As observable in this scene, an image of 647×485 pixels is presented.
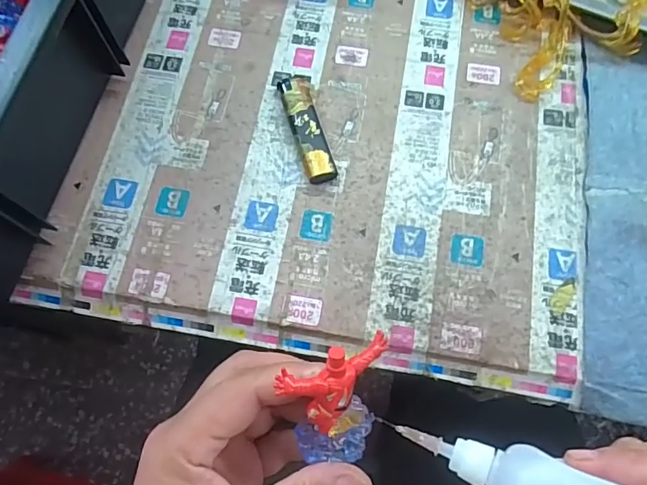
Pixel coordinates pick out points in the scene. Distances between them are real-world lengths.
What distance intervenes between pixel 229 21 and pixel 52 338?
84.2 centimetres

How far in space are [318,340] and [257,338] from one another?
1.46 inches

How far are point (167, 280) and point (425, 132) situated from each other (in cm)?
19.7

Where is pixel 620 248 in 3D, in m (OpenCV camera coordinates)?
(0.185, 0.004, 0.303)

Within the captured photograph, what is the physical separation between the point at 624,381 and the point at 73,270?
0.334 m

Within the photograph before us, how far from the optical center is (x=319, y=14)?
0.370 meters

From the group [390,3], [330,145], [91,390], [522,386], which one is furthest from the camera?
[91,390]

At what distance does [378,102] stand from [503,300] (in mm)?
159

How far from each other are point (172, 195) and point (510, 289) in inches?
8.79

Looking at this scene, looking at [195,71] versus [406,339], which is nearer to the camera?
[406,339]

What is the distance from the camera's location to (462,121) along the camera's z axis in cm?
33.9

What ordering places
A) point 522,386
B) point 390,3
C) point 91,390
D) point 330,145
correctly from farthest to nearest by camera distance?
point 91,390
point 390,3
point 330,145
point 522,386

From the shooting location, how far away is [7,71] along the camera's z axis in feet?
0.792

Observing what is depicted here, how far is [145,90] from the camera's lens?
0.349 m

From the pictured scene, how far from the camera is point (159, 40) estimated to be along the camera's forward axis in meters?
0.363

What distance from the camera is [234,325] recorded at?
0.979ft

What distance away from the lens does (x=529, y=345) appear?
287 millimetres

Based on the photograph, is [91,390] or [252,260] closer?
[252,260]

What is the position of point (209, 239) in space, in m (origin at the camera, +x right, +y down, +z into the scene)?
(-0.073, -0.002, 0.312)

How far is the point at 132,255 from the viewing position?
1.012 ft

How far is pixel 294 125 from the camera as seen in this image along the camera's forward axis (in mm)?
326

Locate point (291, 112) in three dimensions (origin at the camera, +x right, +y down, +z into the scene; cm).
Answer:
(-2.2, -8.8, 33.1)

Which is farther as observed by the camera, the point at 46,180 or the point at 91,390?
the point at 91,390
